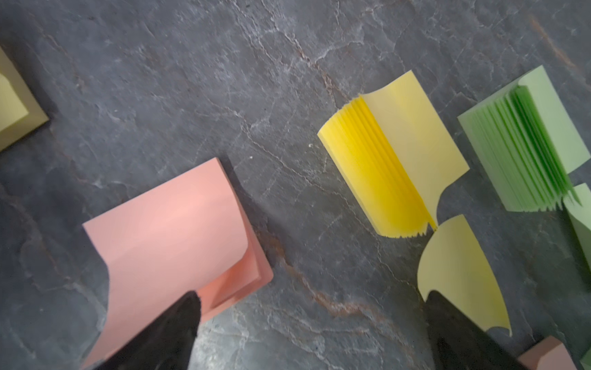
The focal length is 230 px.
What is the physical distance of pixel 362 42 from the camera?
6.31 inches

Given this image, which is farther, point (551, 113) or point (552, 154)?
point (551, 113)

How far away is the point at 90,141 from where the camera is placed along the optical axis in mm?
146

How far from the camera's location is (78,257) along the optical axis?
0.143m

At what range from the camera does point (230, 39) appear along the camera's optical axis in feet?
0.504

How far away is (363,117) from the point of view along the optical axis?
118mm

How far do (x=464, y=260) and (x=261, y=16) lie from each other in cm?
21.1

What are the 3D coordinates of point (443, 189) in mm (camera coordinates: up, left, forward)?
(-3, -100, 149)

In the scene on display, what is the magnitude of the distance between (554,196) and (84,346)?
299 millimetres

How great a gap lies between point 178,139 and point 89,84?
61 millimetres

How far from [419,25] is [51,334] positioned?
299mm

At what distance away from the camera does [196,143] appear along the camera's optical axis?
0.150 meters

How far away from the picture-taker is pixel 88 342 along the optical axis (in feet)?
0.467

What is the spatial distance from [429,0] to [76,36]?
0.800 feet

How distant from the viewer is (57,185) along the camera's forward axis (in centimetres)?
14.4

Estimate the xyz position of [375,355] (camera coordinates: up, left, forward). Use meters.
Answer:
(-0.105, -0.053, 0.153)

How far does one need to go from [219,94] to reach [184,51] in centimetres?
3.4

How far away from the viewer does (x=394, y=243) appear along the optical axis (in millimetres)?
157

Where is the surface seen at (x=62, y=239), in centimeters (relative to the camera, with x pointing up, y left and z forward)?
(-2.9, 13.4, 14.3)

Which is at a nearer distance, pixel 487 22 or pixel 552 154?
pixel 552 154
